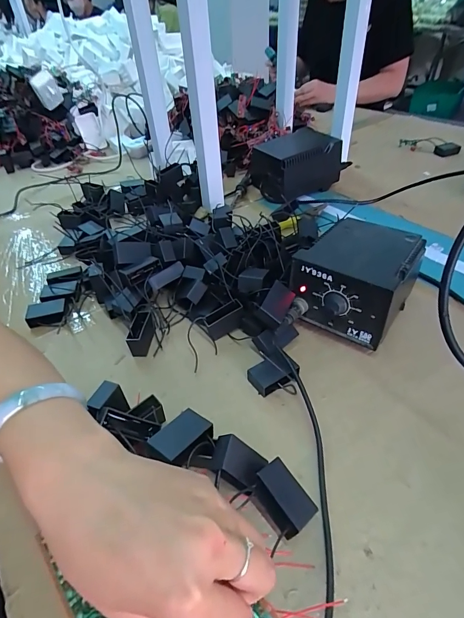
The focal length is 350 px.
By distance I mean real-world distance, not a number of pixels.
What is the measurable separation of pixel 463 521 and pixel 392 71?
1.353 meters

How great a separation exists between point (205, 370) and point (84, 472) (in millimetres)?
210

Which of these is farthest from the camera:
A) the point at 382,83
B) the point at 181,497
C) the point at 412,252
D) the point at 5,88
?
the point at 382,83

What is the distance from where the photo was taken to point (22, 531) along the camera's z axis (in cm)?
28.3

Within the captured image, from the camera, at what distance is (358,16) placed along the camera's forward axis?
607mm

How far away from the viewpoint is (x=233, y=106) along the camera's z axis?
0.835 m

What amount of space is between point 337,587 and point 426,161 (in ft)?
2.953

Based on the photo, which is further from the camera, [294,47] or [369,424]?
[294,47]

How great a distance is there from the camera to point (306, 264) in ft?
1.246

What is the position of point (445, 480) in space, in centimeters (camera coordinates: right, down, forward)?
(17.5, 14.1, 28.7)

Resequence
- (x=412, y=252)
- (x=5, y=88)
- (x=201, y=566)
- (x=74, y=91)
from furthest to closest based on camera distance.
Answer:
(x=5, y=88)
(x=74, y=91)
(x=412, y=252)
(x=201, y=566)

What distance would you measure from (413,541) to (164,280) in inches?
14.21

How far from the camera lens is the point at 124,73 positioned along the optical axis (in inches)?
39.48

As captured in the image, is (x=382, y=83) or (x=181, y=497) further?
(x=382, y=83)

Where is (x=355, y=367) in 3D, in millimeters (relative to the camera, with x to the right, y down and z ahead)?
(135, 65, 385)

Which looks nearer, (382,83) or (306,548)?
(306,548)

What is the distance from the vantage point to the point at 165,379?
384 mm

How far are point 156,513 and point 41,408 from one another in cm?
10.0

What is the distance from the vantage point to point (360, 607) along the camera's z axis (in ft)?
0.769

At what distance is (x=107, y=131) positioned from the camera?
974 millimetres

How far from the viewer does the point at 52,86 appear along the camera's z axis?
0.874 meters

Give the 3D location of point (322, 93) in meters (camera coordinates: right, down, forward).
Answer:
(0.302, -0.720, 1.172)

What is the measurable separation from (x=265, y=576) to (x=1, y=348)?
24.1 cm
